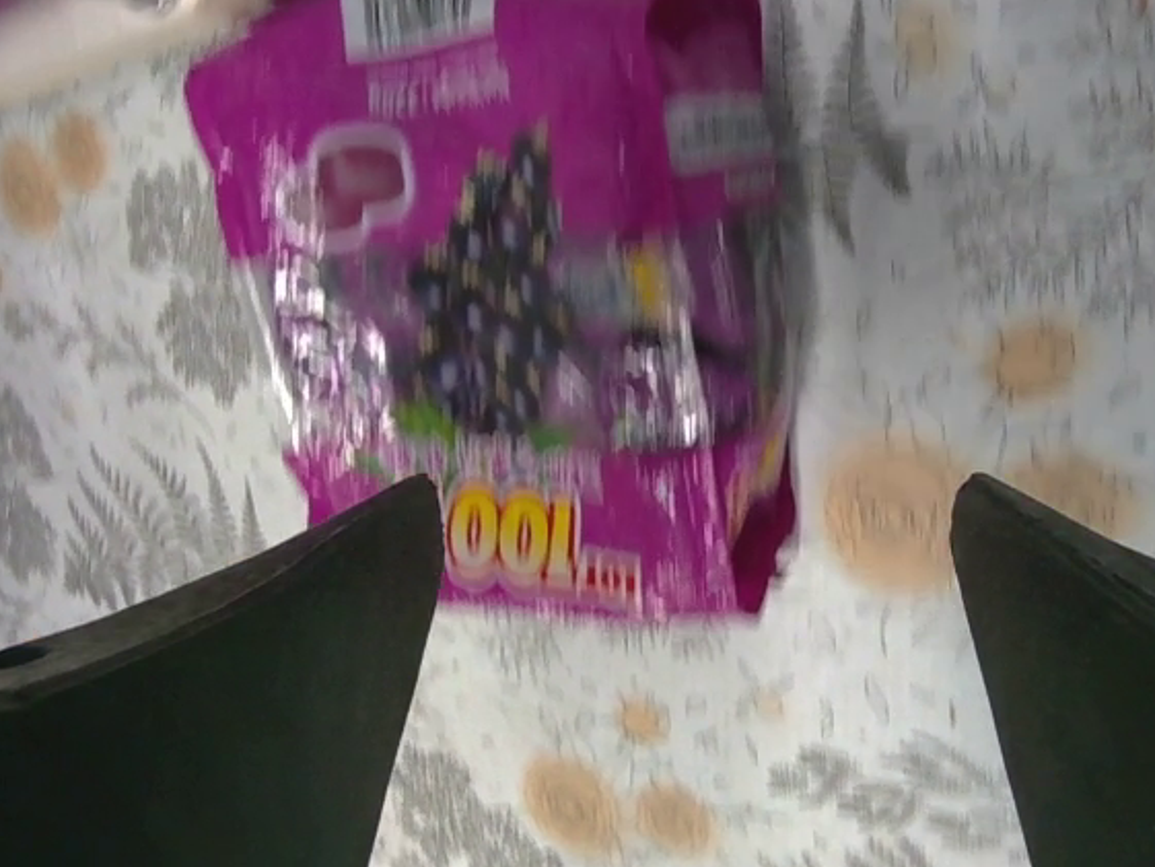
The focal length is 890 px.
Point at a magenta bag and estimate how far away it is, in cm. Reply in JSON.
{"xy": [482, 132], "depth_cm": 19.5}
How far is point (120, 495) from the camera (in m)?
0.383
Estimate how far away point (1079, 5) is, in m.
0.193
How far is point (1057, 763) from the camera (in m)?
0.105
